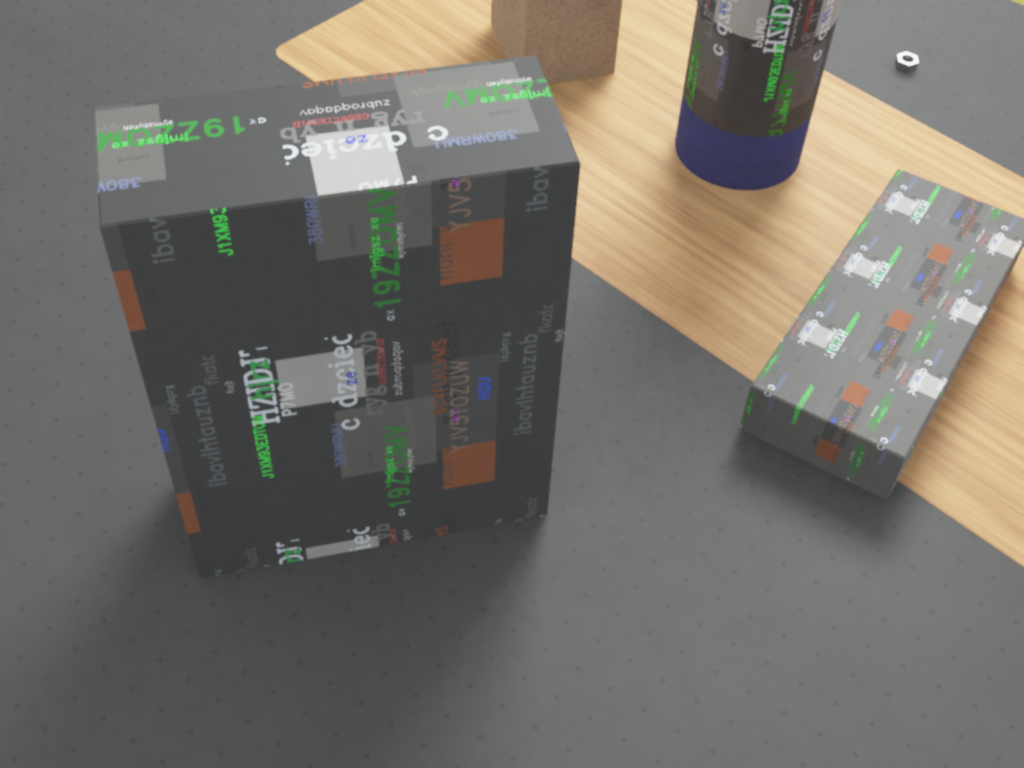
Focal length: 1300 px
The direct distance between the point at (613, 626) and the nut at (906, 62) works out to 46 cm.
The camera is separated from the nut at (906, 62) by 84 cm.
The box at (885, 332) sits 65 cm from the camera.
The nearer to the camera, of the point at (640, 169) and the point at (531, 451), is the point at (531, 451).
